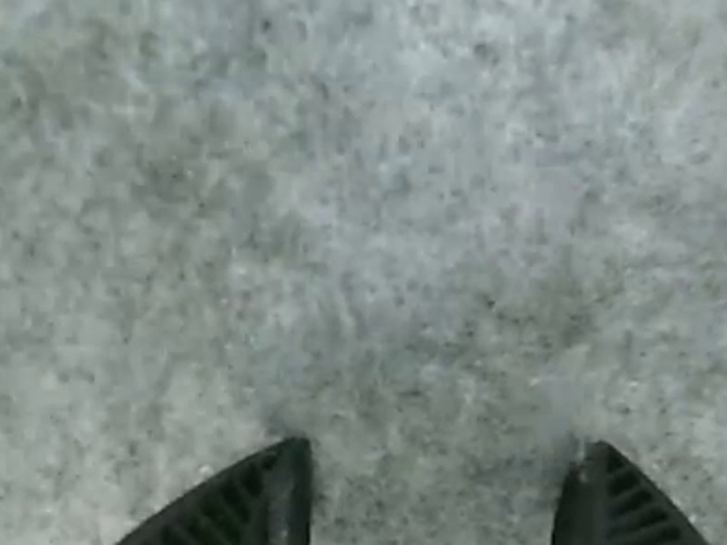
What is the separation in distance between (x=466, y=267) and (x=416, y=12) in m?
0.034

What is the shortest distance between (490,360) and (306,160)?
3.8cm

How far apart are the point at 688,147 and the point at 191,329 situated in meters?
0.072

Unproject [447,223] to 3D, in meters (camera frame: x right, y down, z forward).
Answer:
(0.011, -0.007, 0.114)

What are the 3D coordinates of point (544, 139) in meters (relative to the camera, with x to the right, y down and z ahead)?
(0.024, -0.018, 0.113)

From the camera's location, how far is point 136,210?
0.361 ft

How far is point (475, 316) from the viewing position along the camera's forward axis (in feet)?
0.382

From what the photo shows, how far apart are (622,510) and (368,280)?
0.045 metres

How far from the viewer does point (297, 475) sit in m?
0.112

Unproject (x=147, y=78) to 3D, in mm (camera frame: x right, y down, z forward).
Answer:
(-27, -24, 107)

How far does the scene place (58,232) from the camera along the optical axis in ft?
0.361

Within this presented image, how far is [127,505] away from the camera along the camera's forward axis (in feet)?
0.385

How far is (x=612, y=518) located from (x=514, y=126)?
5.2cm

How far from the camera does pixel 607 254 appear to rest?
116mm

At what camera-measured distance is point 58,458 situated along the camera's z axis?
4.54 inches

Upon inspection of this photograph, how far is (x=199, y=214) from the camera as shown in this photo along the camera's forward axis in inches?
4.36

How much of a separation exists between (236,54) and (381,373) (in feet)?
0.152

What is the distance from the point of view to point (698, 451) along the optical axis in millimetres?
122
